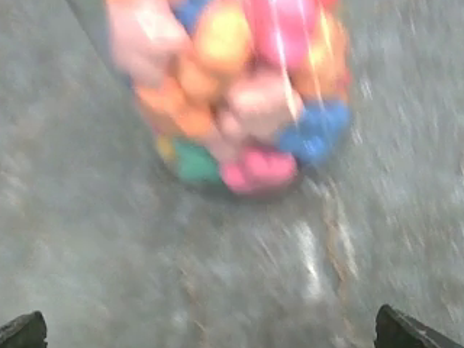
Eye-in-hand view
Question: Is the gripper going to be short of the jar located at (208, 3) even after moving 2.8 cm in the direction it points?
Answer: yes

